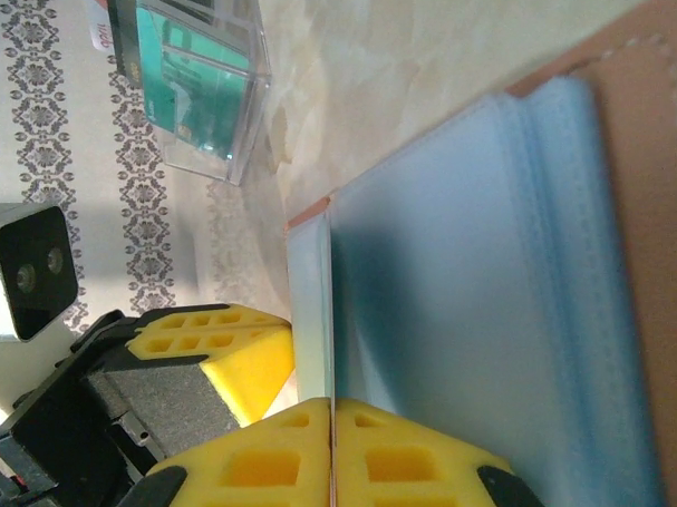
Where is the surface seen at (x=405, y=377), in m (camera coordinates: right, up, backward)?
(0.015, -0.028, -0.098)

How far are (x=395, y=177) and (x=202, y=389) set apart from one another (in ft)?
0.34

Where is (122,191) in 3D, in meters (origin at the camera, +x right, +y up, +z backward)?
(-0.345, 0.100, -0.692)

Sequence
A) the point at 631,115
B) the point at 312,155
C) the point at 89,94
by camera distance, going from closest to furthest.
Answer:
the point at 631,115 < the point at 312,155 < the point at 89,94

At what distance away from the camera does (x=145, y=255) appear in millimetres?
711

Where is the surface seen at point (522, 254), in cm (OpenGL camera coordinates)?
(2.7, 0.0, -6.5)

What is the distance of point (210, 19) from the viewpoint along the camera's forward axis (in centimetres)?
19.9

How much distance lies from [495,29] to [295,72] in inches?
4.29

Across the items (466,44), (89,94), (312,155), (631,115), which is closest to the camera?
(631,115)

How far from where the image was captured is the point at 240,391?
156mm

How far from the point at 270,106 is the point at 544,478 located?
183mm

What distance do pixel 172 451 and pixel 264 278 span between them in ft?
0.34

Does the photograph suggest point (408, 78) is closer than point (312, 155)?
Yes

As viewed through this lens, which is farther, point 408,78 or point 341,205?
point 341,205

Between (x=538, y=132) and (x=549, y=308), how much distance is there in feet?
0.08

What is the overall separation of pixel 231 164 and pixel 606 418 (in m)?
0.25

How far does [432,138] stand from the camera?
0.08 meters

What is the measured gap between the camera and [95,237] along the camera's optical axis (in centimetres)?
68.1

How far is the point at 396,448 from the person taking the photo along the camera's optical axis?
71 mm

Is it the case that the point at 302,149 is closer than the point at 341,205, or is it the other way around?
the point at 341,205

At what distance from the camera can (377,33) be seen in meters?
0.11

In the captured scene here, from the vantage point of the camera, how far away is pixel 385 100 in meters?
0.11

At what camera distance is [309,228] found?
0.14 meters
